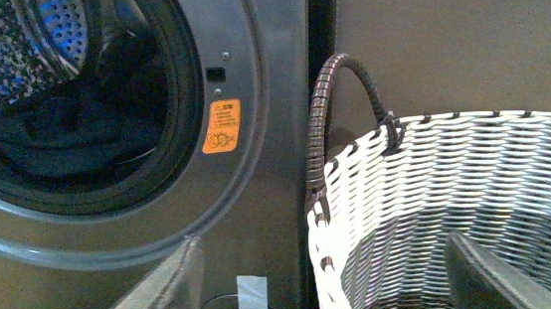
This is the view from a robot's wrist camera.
Prompt: How far forward until the jaws are level with the white basket at column 520, row 179 in mm? Just the number.
Response: 295

Prompt: Can you confirm the white basket at column 520, row 179 lies to the right of the end effector? Yes or no?
Response: yes

